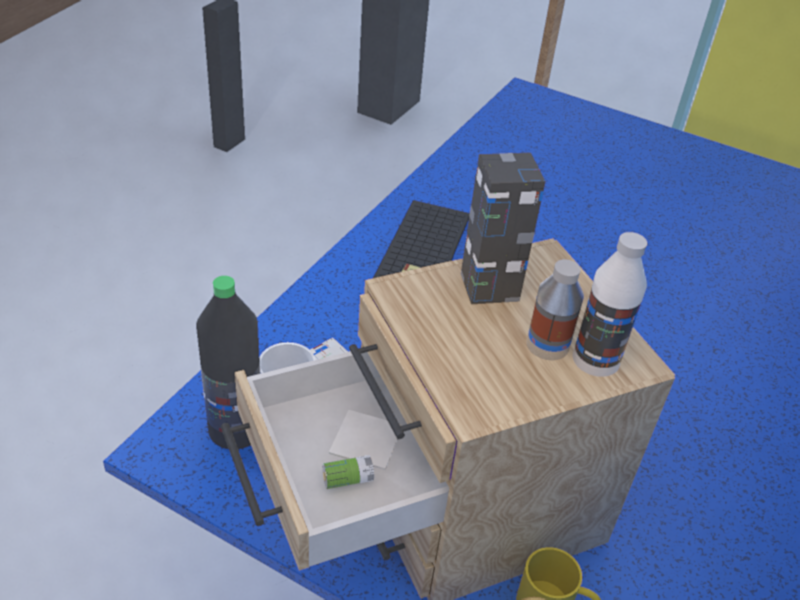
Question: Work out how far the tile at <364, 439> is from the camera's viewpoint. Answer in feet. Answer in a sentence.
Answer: Along the camera's viewing axis, the tile at <364, 439> is 3.9 ft out.

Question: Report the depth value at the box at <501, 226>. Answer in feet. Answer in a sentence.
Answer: The camera is separated from the box at <501, 226> by 3.5 ft.

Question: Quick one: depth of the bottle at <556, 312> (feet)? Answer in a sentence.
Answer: The bottle at <556, 312> is at a depth of 3.4 ft.

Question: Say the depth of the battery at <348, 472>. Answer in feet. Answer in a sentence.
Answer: The battery at <348, 472> lies at roughly 3.6 ft from the camera.

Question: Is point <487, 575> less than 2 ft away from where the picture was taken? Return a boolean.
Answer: False

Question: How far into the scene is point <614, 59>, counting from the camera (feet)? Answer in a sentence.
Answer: Point <614, 59> is at a depth of 14.5 ft.

